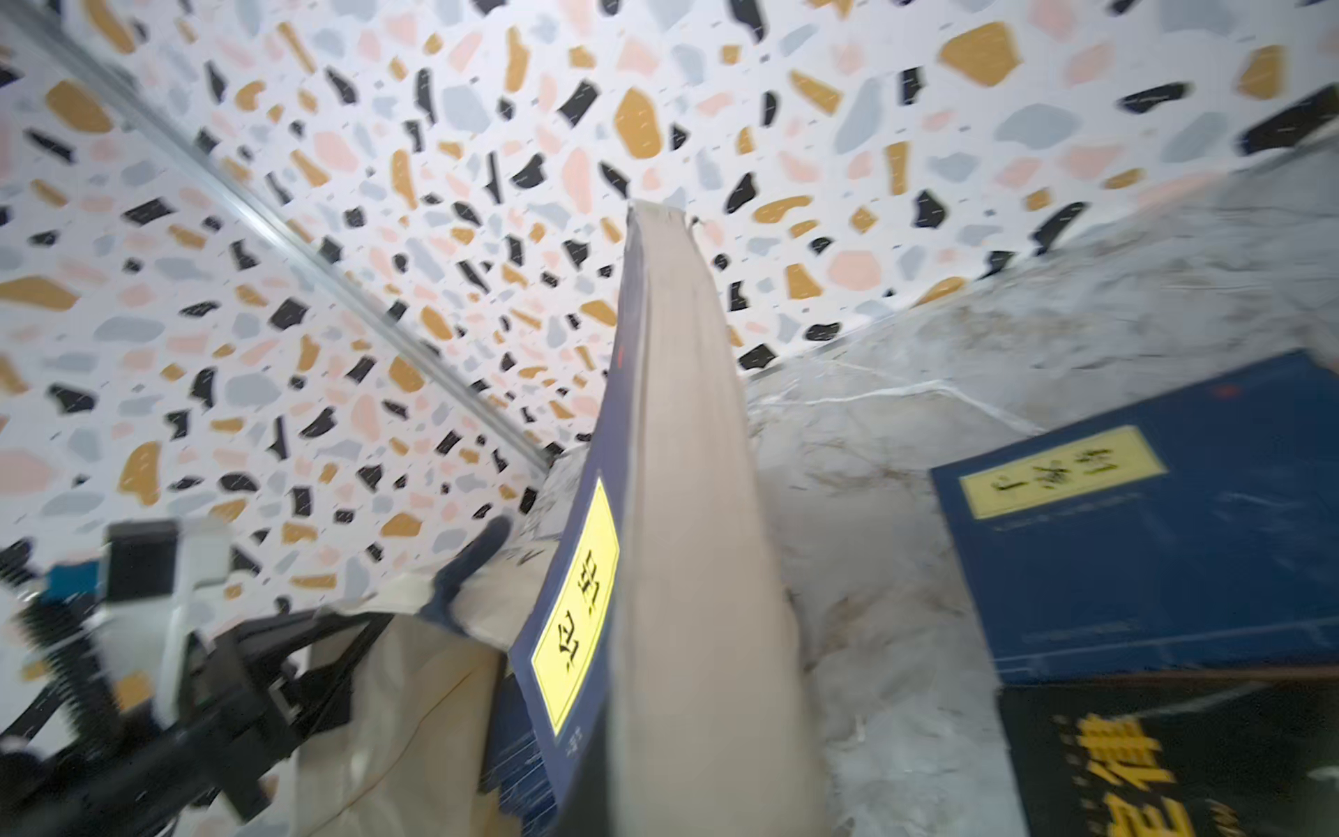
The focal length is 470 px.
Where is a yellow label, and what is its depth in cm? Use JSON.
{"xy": [1109, 460], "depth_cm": 27.3}
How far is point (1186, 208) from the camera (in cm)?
39.1
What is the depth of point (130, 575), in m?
0.223
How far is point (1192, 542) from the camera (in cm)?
23.5
